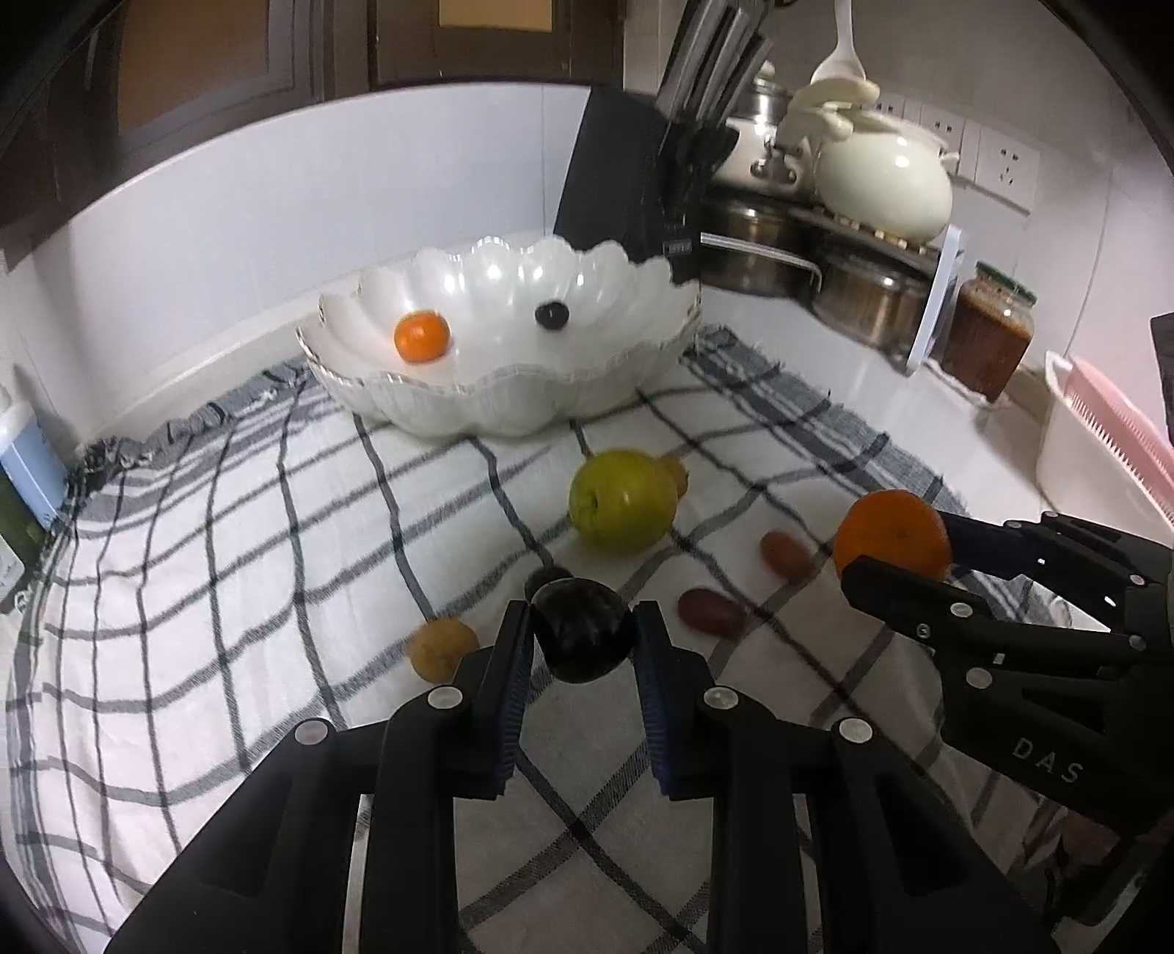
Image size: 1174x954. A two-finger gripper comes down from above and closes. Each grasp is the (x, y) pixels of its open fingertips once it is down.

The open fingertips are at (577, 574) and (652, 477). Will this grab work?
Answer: Yes

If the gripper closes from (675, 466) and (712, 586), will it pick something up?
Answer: No

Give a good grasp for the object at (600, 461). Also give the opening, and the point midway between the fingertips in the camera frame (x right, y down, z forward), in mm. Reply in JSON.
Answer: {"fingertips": [[546, 518], [693, 525]], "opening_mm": 70, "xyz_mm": [18, 11, 210]}

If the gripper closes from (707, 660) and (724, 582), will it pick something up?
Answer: Yes

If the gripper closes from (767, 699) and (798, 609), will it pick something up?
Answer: No

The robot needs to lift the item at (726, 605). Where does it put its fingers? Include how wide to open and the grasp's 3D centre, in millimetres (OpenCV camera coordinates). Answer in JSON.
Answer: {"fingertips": [[698, 654], [720, 583]], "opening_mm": 38, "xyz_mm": [55, 51, 184]}

